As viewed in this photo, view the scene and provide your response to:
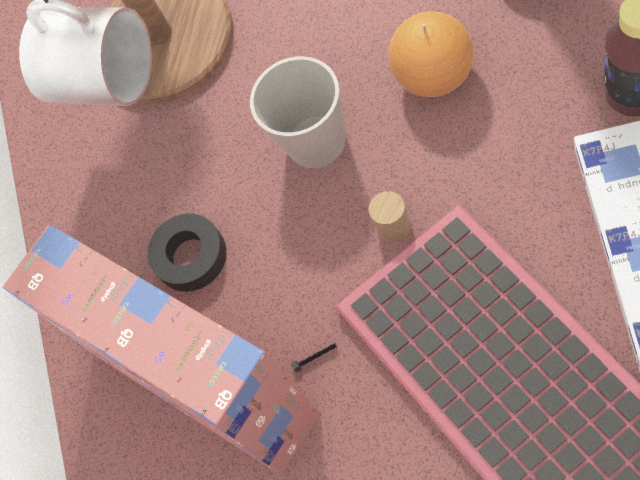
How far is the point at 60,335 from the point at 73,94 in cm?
20.6

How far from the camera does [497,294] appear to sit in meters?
0.818

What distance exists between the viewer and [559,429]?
76.9 cm

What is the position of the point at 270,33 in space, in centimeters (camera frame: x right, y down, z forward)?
(-4.6, -19.1, 98.8)

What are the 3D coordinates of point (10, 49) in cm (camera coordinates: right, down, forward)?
(-30.6, -18.8, 105.4)

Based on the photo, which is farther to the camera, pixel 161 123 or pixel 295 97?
pixel 161 123

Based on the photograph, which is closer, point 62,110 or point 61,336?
point 61,336

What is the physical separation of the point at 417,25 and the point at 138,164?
281 mm

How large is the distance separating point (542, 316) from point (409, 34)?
25.5cm

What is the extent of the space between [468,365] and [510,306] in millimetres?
56

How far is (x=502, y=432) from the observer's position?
775 mm

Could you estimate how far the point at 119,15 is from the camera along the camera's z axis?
884 millimetres

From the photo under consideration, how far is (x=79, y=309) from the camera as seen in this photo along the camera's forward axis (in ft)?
2.407

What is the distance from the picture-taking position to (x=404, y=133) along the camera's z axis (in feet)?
2.995

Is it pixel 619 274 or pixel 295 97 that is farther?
pixel 295 97

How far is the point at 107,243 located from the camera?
0.937m

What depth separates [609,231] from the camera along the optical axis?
81.5cm
